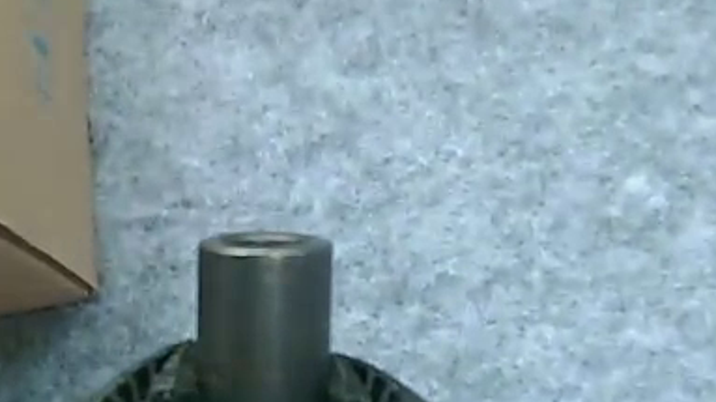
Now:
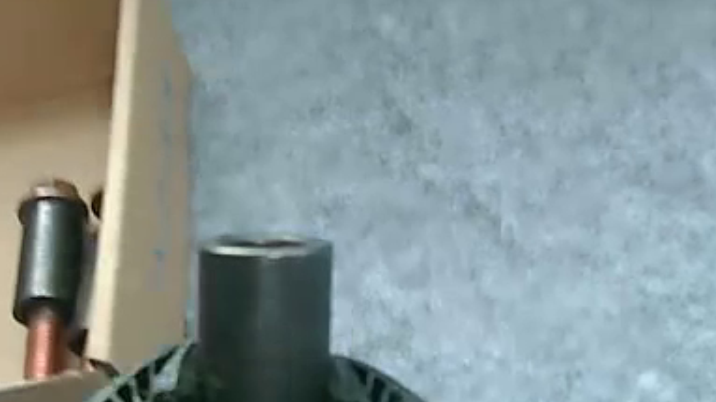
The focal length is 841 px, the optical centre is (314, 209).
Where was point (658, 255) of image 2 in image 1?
[656, 24]
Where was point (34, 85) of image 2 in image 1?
out of view
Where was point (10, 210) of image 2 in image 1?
out of view
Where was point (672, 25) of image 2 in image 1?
out of view
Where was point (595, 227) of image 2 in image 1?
out of view
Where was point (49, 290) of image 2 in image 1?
out of view
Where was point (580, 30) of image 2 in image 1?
out of view
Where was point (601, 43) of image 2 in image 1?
out of view
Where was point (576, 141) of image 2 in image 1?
out of view
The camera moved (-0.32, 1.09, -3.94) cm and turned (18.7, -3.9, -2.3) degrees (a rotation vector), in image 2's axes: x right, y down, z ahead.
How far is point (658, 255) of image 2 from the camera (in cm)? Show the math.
Same point in image 1: (656, 24)
Lens distortion: small
With the camera's turn undone = (656, 24) rotated by (-18.7, 3.9, 2.3) degrees = (721, 316)
Shift in x = 721 - 658 = 63 px
Pixels from centre = 721 - 314 = 407 px
Depth = (focal length * move right - pixels from centre * move ahead) / shift = (841 * (-0.32) - 407 * (-3.94)) / 63 = (-269.12 - (-1603.58)) / 63 = 1334.46 / 63 = 21.2 cm
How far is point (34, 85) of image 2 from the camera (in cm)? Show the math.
Same point in image 1: out of view, so can't triangulate
Depth by eye: about 30.3 cm
